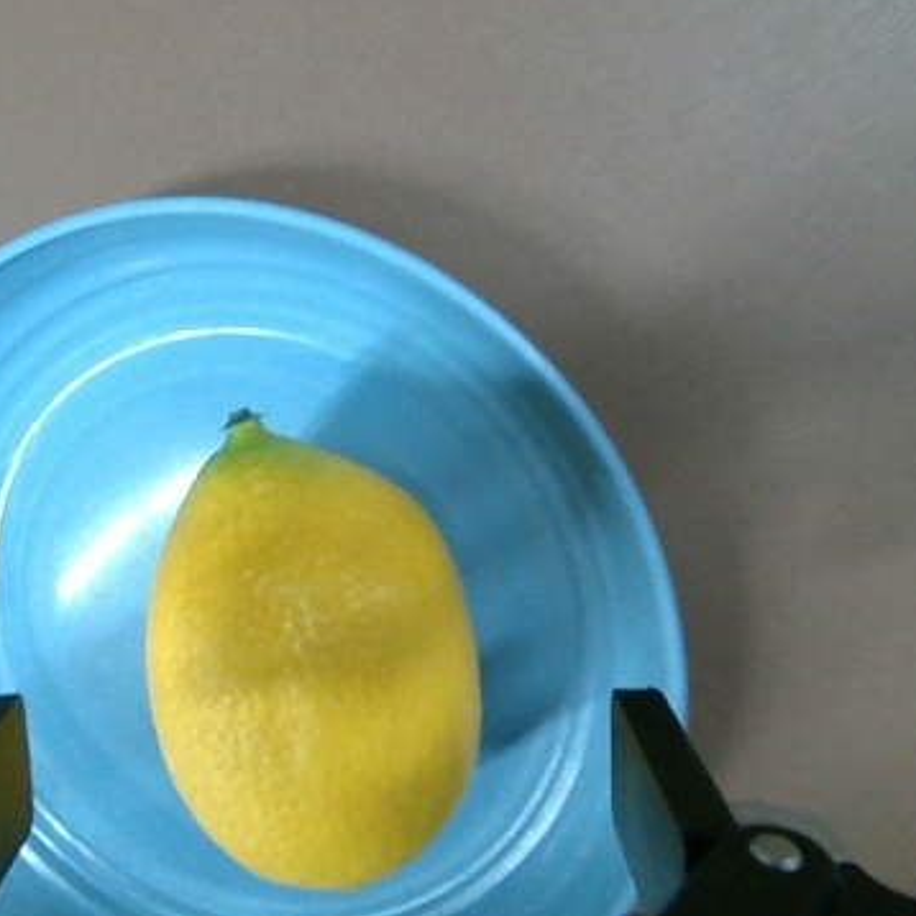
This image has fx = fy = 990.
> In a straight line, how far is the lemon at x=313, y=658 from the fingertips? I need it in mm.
8
